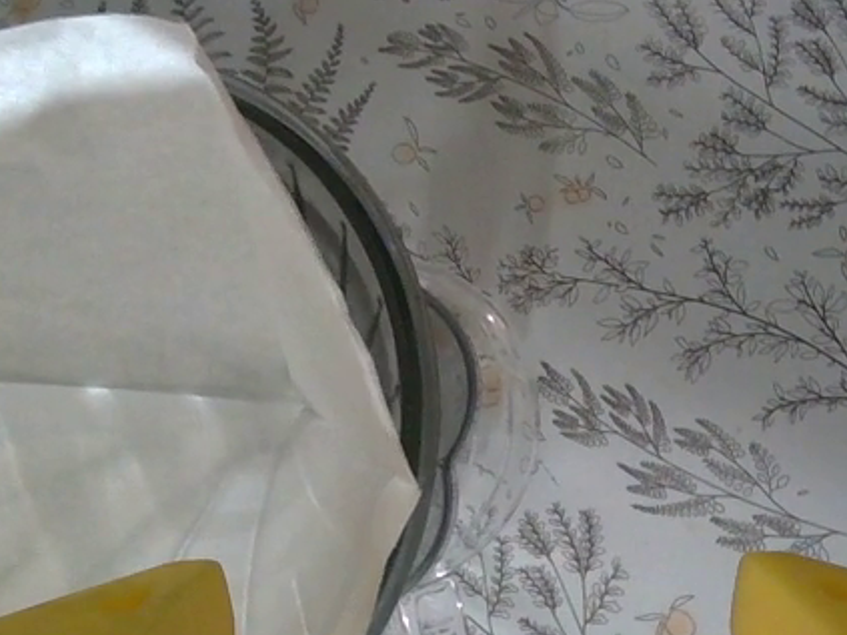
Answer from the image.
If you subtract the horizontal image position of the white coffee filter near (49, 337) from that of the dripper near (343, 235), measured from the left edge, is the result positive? yes
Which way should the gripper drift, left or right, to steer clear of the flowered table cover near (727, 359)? left
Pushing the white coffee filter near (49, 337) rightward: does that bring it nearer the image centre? yes
